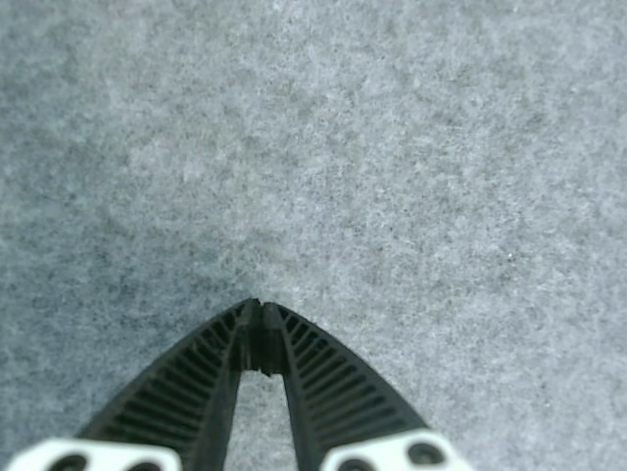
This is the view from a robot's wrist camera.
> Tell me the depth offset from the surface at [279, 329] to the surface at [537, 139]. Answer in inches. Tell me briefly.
Roughly 1.8 inches.
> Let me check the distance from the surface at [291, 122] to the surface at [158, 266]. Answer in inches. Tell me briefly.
Around 2.6 inches, point to point.
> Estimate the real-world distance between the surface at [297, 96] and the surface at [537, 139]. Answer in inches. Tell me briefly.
approx 3.4 inches
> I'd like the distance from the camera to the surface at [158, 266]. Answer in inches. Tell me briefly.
It's 5.6 inches away.
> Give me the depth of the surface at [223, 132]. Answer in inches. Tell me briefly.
5.9 inches.
